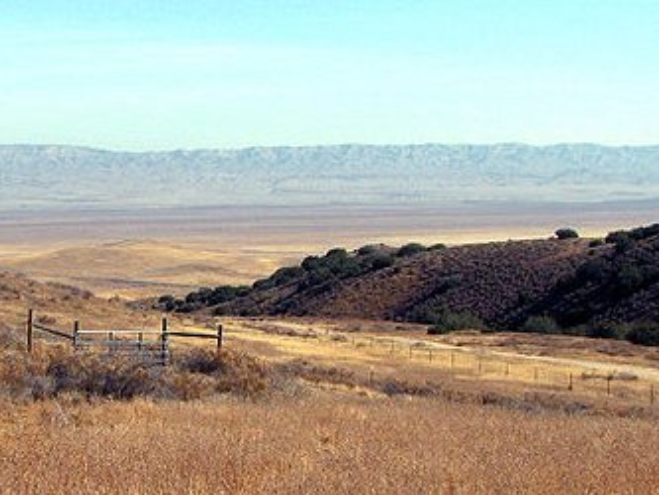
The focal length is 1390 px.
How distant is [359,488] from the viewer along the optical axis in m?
11.3

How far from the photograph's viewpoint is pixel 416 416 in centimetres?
1843

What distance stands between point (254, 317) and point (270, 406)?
47201mm

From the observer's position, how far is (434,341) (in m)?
51.7

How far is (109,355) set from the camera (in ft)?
74.7

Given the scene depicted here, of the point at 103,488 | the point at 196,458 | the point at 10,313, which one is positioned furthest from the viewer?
the point at 10,313

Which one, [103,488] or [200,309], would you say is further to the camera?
[200,309]

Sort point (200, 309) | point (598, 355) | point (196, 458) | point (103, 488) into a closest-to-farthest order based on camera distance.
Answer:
point (103, 488) < point (196, 458) < point (598, 355) < point (200, 309)

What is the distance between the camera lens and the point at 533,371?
3913 centimetres

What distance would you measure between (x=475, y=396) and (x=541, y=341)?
24.1 m

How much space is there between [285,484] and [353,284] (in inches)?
2665

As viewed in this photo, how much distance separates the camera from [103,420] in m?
15.8

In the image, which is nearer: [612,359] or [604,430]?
[604,430]

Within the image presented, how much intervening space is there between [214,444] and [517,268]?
205 ft

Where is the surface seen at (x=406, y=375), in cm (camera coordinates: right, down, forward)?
(191, 320, 3527)

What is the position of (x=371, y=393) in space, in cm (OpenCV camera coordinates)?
(78, 279, 2687)

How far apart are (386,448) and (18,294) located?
38.1 metres

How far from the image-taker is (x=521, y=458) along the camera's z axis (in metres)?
14.0

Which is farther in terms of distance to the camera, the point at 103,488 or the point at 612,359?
the point at 612,359

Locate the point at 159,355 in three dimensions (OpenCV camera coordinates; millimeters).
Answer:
(-2989, 1904, 24286)

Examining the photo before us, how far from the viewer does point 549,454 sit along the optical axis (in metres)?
14.4

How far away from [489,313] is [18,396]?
52664mm

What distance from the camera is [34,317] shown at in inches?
1569
